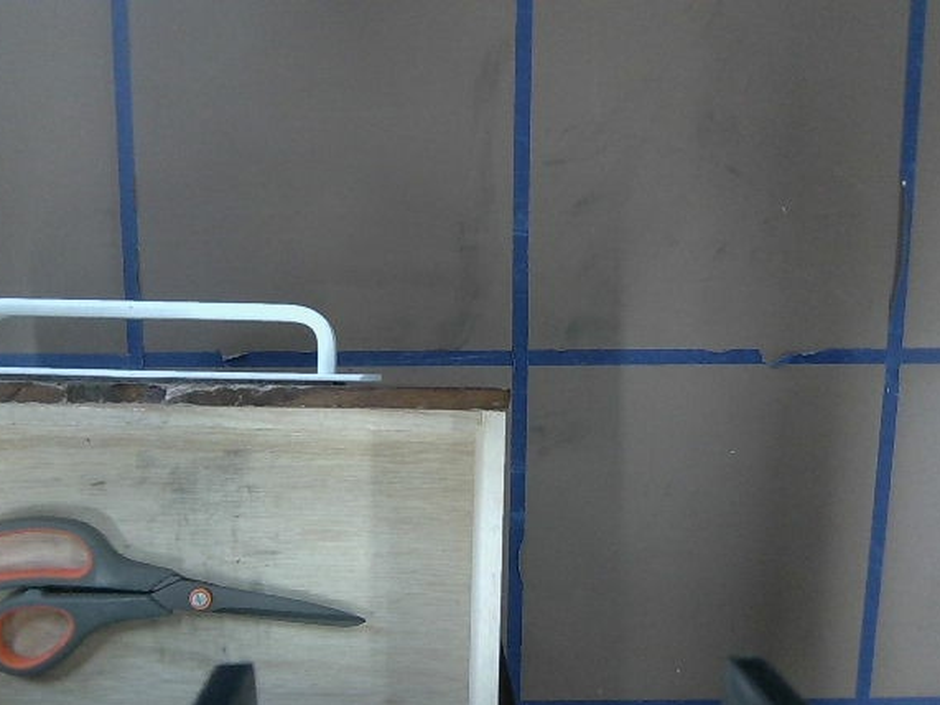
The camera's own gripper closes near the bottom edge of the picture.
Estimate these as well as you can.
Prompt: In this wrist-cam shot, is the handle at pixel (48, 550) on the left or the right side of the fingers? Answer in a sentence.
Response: From the hand's current position, the handle at pixel (48, 550) is to the left.

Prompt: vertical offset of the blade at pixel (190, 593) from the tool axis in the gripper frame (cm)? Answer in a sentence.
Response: For the arm to point straight at the blade at pixel (190, 593), its up/down shift in the tool frame is 5.7 cm down.

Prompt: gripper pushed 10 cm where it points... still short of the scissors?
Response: yes

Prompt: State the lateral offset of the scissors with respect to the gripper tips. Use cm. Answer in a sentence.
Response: Centering the tool tip on the scissors calls for a sideways translation of 18.4 cm to the left.

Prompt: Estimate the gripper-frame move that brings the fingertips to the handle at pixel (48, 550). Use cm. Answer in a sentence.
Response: Measured from the fingertips in gripper coordinates, the handle at pixel (48, 550) lies 19.7 cm to the left, 3.7 cm down and 20.9 cm forward.

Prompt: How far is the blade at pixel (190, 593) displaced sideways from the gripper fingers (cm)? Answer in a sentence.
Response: For the fingers to line up with the blade, the hand should shift 12.8 cm to the left.

